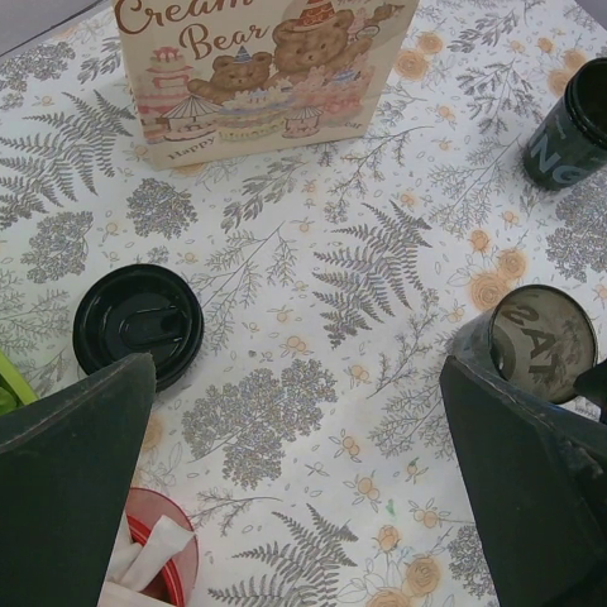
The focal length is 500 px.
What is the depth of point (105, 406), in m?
0.115
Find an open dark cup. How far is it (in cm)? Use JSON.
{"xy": [594, 123], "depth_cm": 44.2}
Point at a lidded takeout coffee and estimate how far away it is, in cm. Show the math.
Position in the image: (138, 323)
Endpoints: (77, 309), (203, 338)
Size in pixels = √((203 - 77)² + (338 - 309)²) = 129 px
Physical size ≈ 9.4 cm
Distance = focal length · physical size / size in pixels = 500 · 9.4 / 129 = 36.4 cm
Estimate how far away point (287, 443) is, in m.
0.405
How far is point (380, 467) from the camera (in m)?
0.411
